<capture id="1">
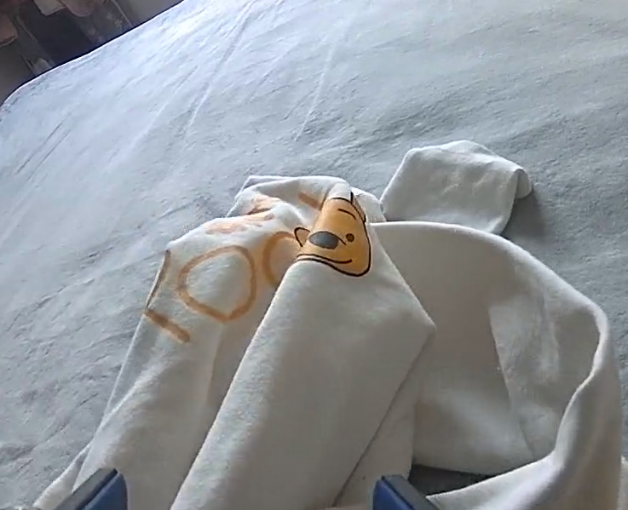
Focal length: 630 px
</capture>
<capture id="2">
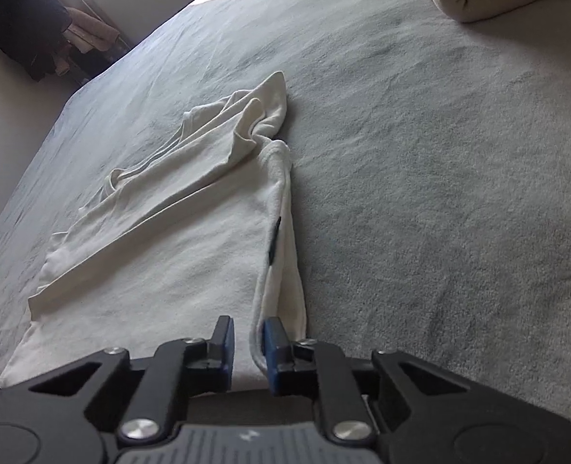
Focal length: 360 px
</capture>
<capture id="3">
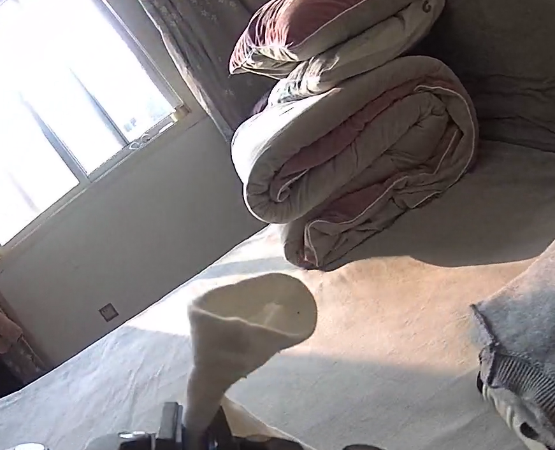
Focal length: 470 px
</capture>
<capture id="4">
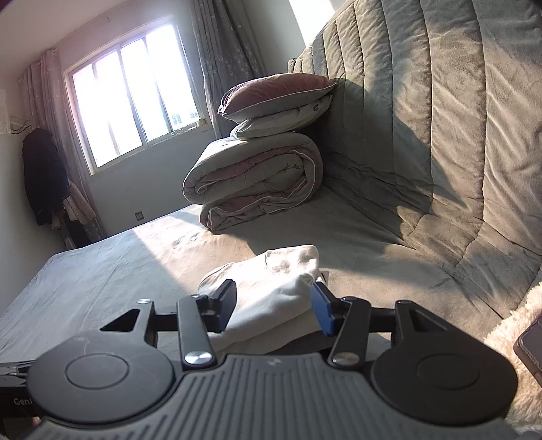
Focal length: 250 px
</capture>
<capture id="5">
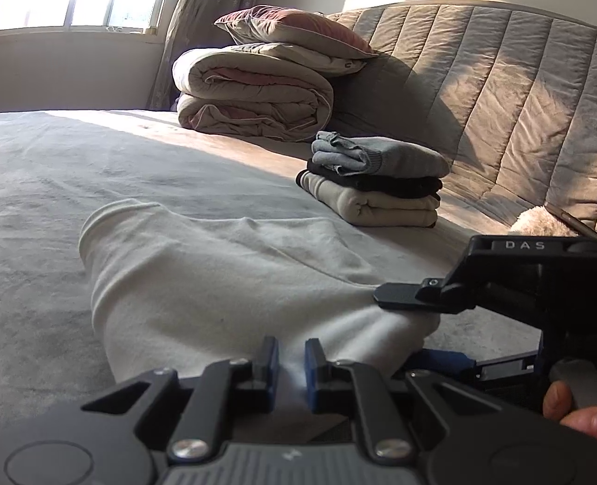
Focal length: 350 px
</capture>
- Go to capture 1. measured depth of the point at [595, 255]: 282 millimeters
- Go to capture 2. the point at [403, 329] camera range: 149 millimeters
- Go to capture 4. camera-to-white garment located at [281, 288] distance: 260 millimeters
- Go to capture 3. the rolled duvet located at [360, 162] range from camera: 908 millimeters
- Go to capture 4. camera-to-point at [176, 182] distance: 2394 millimeters
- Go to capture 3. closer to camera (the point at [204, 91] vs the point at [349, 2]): The point at [349, 2]
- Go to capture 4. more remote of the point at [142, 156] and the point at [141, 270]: The point at [142, 156]
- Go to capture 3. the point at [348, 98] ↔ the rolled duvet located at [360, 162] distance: 126 millimeters
